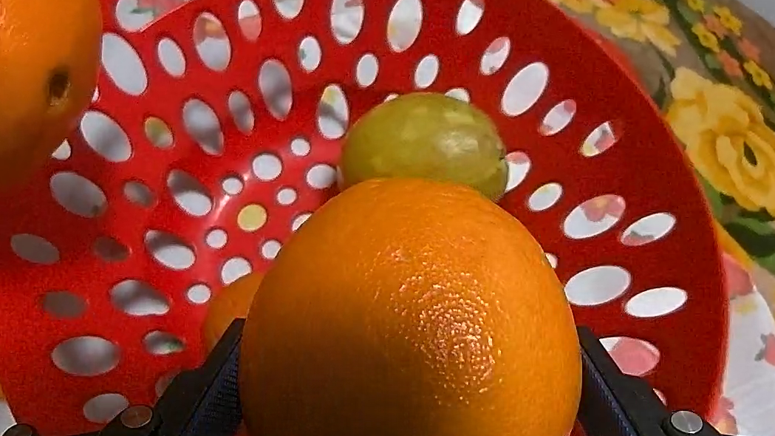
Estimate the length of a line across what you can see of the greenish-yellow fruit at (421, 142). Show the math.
Actual size ≈ 6.1 cm
Edge pixels: (347, 136), (505, 150)
Apparent size = √((505 - 347)² + (150 - 136)²) = 159 px
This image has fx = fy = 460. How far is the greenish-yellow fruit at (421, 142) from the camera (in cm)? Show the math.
Distance from the camera = focal length · actual size / apparent size = 460 · 6.1 / 159 = 17.6 cm
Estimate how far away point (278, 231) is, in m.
0.202
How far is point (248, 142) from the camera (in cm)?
21.1
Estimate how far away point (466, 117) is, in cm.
16.5
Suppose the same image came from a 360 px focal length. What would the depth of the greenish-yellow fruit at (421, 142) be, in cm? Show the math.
Distance from the camera = focal length · actual size / apparent size = 360 · 6.1 / 159 = 13.8 cm
